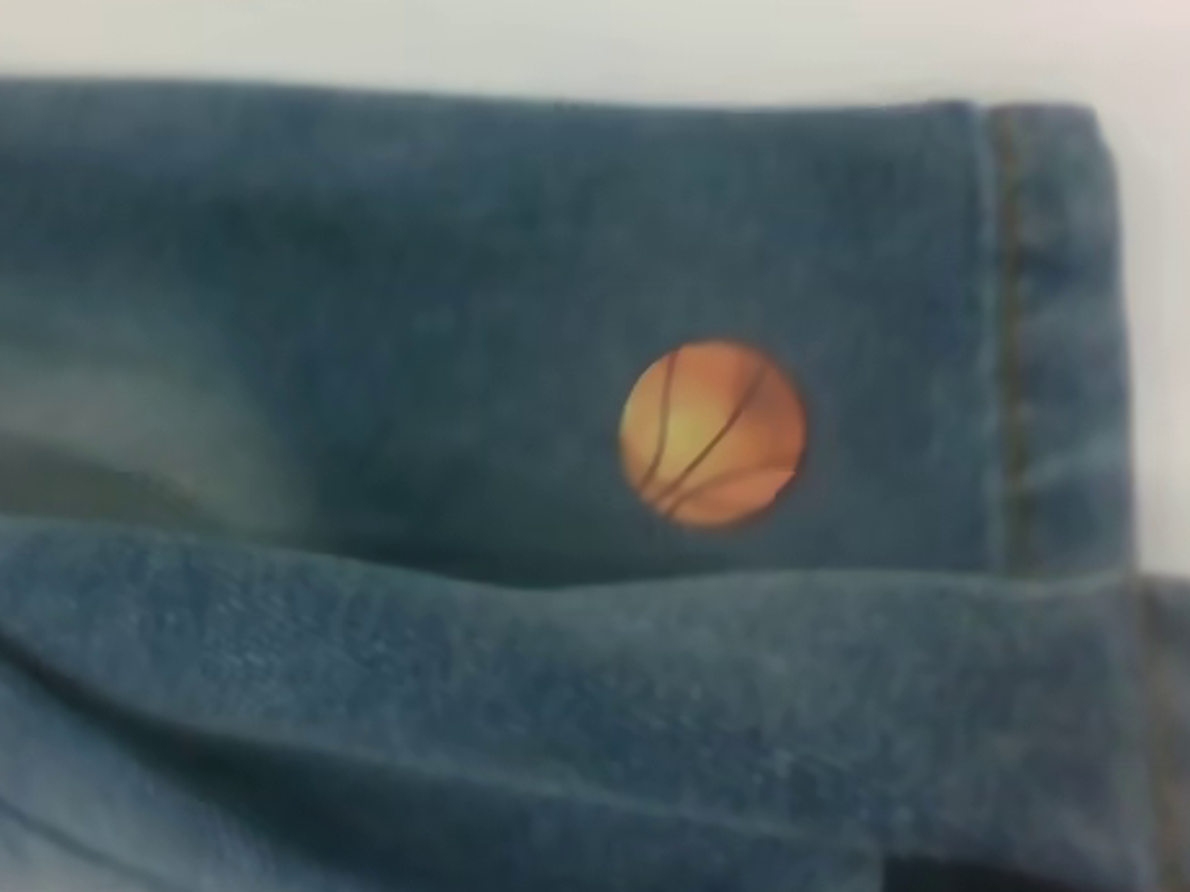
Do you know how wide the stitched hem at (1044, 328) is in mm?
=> 19
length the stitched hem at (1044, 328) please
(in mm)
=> 74
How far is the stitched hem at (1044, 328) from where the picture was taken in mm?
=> 245
